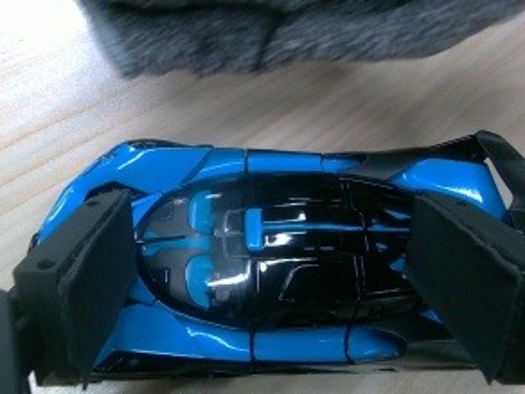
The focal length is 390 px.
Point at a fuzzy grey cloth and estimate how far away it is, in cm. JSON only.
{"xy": [205, 24], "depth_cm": 11.6}
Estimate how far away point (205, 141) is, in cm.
15.2
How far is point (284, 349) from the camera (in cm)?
8.6
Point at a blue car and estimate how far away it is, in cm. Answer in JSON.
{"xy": [272, 292], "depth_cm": 8.5}
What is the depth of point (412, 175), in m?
0.10
